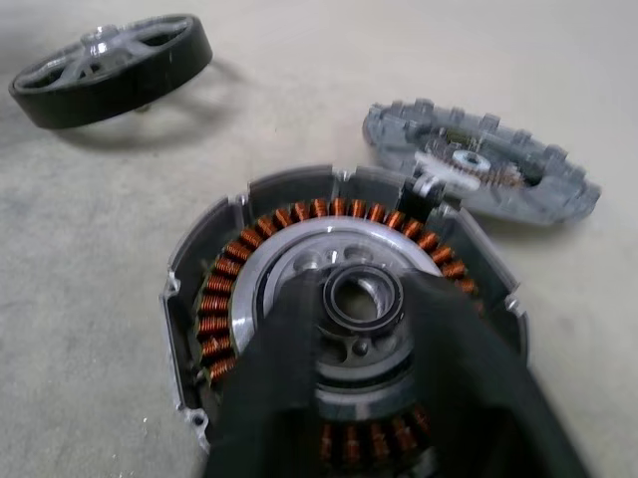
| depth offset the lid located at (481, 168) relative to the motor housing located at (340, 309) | 2.0 inches |
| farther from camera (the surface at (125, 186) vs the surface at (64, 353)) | the surface at (125, 186) |
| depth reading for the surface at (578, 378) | 4.6 inches |
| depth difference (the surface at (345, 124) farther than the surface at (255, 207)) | 2.5 inches |
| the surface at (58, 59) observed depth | 6.3 inches |
